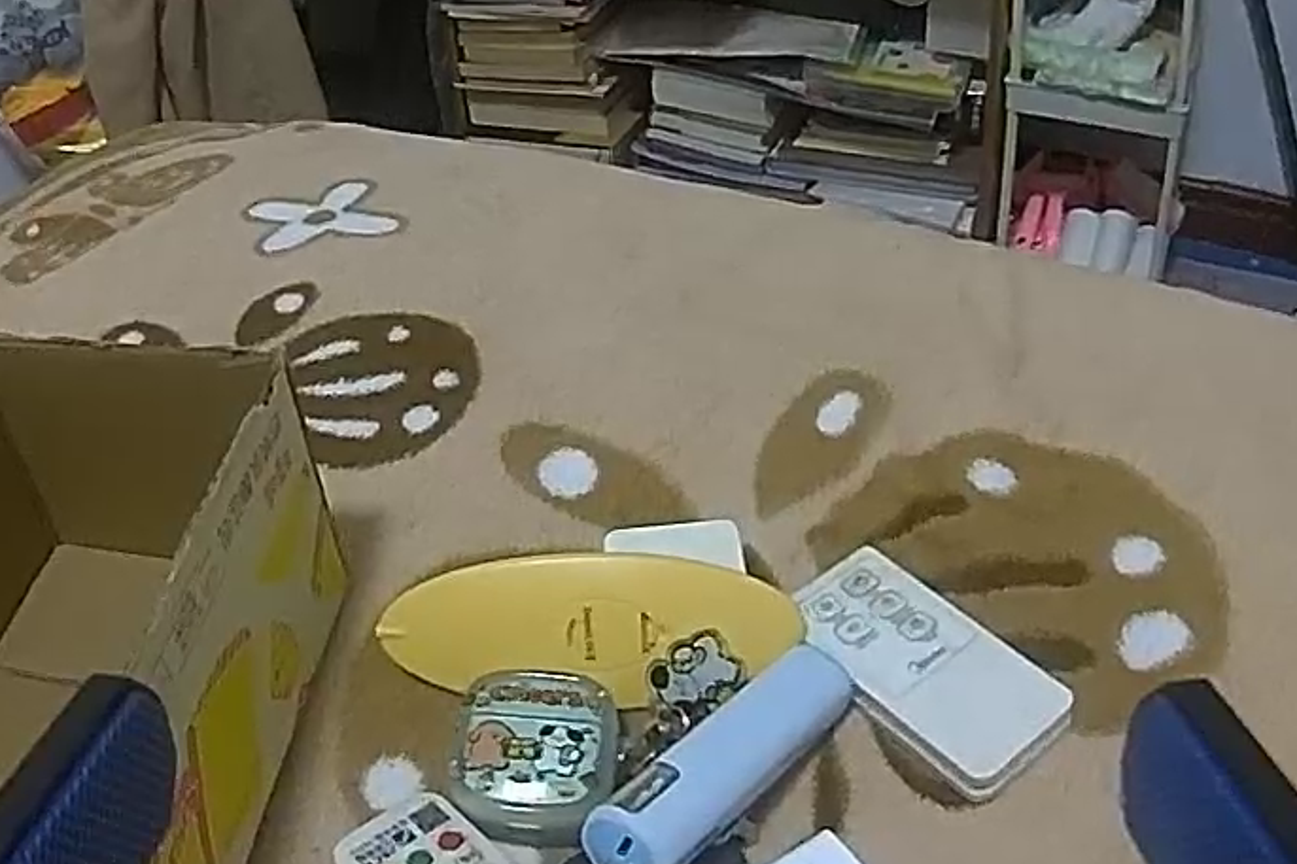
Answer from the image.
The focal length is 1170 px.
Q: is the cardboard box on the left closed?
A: No, its top is open.
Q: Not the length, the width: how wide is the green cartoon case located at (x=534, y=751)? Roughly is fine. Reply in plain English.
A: I'd say 5 centimetres.
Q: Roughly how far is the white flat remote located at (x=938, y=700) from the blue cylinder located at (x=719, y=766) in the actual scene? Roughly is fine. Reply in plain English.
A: Close to 9 centimetres.
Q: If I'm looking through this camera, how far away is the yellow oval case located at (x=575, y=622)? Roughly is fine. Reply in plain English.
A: It's 39 centimetres away.
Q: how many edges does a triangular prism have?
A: A triangular prism has nine edges.
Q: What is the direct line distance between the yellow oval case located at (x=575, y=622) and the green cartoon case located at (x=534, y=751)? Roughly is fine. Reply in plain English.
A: About 5 centimetres, straight-line.
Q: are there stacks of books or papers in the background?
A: Yes, there are stacks on the shelf at the back.
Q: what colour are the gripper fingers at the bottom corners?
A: They're dark blue.
